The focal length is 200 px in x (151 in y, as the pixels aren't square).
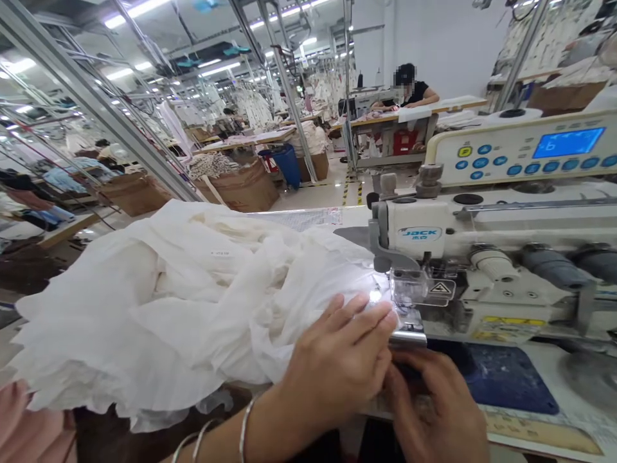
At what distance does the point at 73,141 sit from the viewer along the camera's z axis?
150.10 inches

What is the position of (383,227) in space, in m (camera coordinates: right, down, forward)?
(0.066, -0.005, 0.175)

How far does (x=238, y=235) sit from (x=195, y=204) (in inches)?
5.93

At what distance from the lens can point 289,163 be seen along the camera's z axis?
2.012m

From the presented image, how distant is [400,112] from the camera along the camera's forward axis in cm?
164.3

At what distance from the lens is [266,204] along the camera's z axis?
6.565ft

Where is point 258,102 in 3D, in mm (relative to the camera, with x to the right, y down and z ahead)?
(-883, -2991, 3523)

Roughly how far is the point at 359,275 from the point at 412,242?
103mm

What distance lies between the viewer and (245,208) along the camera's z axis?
192.3cm

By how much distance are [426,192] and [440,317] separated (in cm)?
19.2

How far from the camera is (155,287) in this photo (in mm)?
432

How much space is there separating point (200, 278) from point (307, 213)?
14.82 inches

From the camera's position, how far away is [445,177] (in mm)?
200

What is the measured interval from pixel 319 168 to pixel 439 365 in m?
2.569

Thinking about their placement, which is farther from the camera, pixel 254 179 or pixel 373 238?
pixel 254 179

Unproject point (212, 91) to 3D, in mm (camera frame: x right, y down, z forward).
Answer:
(-1840, -3564, 3871)

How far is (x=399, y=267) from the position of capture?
17.7 cm

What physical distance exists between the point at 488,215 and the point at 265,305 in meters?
0.283

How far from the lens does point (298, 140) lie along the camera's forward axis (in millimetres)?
2038
